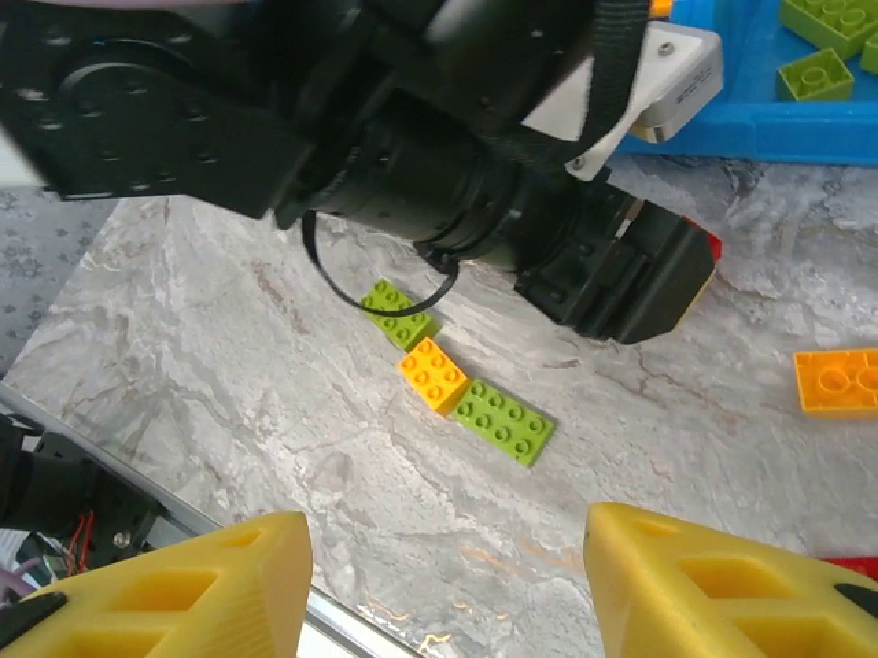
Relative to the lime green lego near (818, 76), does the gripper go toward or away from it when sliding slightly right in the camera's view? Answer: toward
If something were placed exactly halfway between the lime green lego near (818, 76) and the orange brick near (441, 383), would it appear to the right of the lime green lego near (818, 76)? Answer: no
